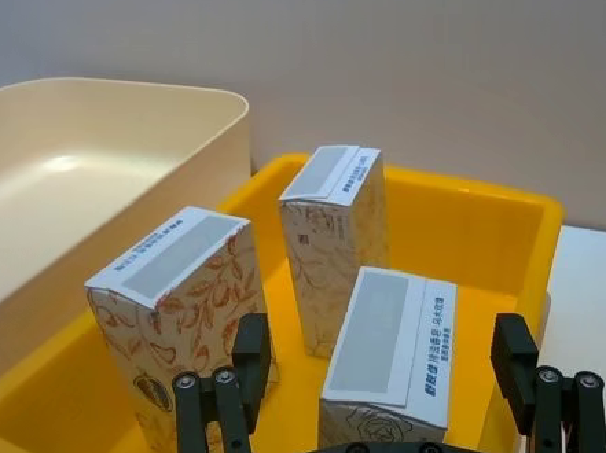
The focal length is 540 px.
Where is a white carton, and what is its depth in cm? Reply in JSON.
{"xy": [389, 378], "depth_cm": 15.1}
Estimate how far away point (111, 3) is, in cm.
45.3
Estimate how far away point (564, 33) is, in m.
0.34
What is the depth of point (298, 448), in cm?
25.0
